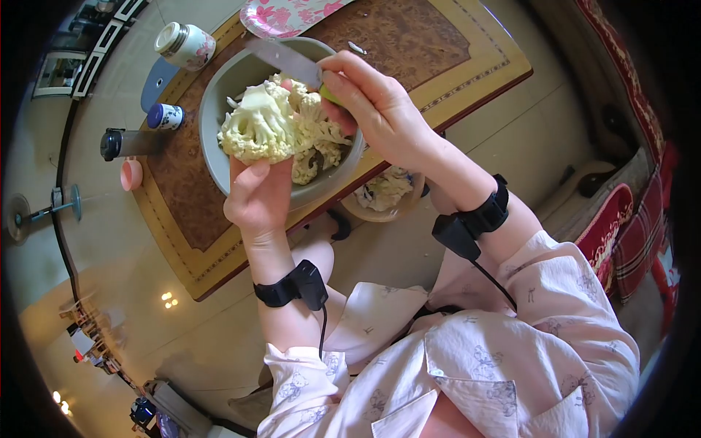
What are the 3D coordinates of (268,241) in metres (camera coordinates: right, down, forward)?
(-0.091, 0.030, 0.257)

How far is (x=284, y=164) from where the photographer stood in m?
0.248

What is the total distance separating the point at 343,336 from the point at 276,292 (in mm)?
177

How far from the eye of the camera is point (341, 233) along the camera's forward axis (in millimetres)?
788

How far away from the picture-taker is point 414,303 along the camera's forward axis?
16.30 inches

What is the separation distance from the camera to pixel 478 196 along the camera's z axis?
8.09 inches

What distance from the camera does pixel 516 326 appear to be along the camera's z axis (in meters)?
0.169

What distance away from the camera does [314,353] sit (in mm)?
303

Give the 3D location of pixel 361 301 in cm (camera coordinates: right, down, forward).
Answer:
(3.3, 16.8, 42.6)

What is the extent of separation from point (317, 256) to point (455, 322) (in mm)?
343

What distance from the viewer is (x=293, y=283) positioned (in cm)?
26.7

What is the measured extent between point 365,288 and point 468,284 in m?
0.208

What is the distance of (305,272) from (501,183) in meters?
0.259

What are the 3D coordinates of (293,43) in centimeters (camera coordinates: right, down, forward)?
(-7.0, -23.4, 22.9)

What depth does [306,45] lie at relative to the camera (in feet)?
0.774

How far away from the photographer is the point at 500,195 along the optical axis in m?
0.208

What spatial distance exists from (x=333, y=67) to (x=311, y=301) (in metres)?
0.264

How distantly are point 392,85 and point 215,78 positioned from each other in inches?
11.45
